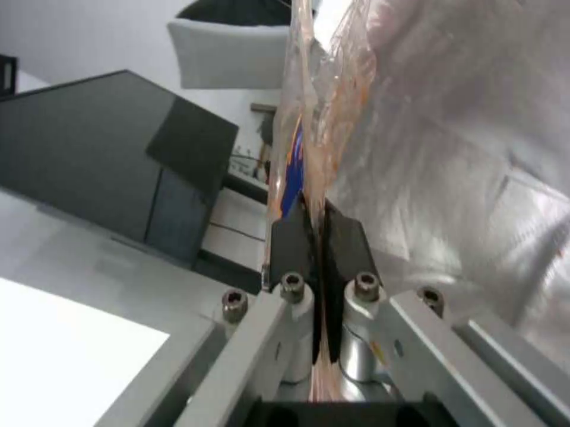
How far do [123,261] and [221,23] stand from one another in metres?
0.91

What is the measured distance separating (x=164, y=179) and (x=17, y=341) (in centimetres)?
44.7

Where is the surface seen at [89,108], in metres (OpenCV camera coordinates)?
(-0.606, -0.244, 0.885)

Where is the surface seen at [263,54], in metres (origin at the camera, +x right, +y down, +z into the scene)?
(-0.108, -0.588, 1.412)

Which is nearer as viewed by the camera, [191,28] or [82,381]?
[82,381]

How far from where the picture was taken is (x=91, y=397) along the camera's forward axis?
76.6 cm

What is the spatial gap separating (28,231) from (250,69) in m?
1.10

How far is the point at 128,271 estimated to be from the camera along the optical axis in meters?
0.79

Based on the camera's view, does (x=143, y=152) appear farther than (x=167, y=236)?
Yes

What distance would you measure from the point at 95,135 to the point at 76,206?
28.1 centimetres

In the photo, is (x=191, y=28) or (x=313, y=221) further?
(x=191, y=28)

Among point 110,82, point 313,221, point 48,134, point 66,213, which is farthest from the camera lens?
point 110,82

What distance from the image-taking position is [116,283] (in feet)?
2.46

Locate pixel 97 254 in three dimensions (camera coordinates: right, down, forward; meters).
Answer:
(-0.514, 0.083, 0.782)

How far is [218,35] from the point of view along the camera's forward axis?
1.26 meters

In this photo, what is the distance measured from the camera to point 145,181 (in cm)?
75.6

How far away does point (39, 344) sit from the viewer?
0.70 m

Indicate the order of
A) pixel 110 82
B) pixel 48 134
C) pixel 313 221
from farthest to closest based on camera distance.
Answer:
pixel 110 82 > pixel 48 134 > pixel 313 221

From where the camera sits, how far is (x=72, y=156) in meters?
0.69

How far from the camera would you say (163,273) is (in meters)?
0.84

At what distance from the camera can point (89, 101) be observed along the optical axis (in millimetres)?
915

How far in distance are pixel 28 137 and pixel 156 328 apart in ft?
1.46

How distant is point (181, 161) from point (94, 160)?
0.26 m
